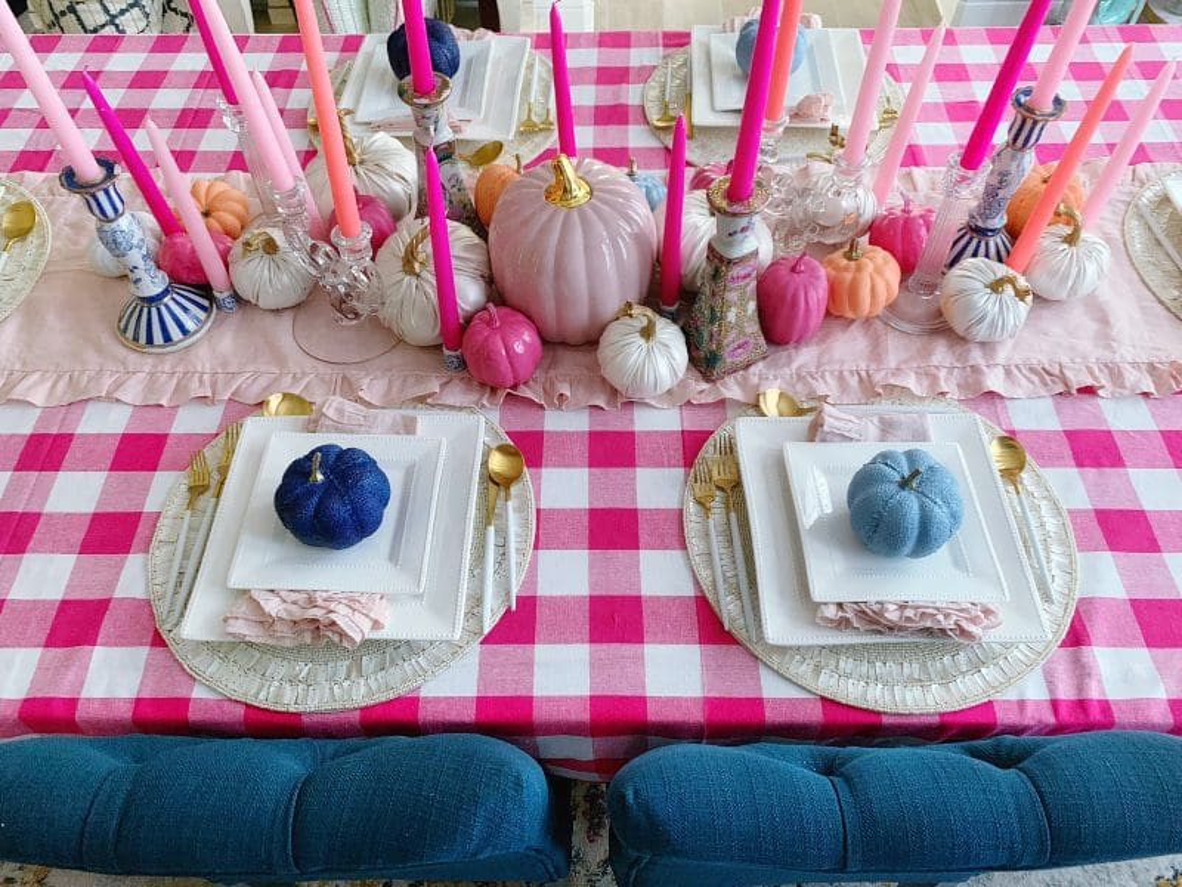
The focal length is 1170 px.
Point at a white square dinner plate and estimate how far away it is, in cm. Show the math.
Position in the image: (788, 550)
Edge pixels: (749, 515), (1024, 556)
Span in the image = √((1024 − 749)² + (556 − 515)²) = 278 px
Real span ≈ 26.3 cm
Distance from the camera = focal length × real span / span in the image = 1170 × 26.3 / 278 = 110.7 cm
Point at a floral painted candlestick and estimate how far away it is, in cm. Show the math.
Position in the image: (729, 289)
Edge pixels: (720, 377), (729, 176)
Span in the image = √((729 − 720)² + (377 − 176)²) = 201 px
Real span ≈ 20.6 cm
Distance from the camera = focal length × real span / span in the image = 1170 × 20.6 / 201 = 119.9 cm
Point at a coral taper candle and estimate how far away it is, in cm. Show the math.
Position in the image: (1068, 164)
Edge pixels: (1012, 268), (1131, 46)
Span in the image = √((1131 − 1012)² + (268 − 46)²) = 252 px
Real span ≈ 25.6 cm
Distance from the camera = focal length × real span / span in the image = 1170 × 25.6 / 252 = 118.9 cm
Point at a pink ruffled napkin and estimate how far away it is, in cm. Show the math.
Position in the image: (322, 605)
Edge pixels: (293, 643), (370, 410)
Span in the image = √((370 − 293)² + (643 − 410)²) = 245 px
Real span ≈ 22.3 cm
Distance from the camera = focal length × real span / span in the image = 1170 × 22.3 / 245 = 106.5 cm
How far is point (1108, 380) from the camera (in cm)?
123.6
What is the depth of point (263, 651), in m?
1.07
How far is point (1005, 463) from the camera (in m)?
1.17
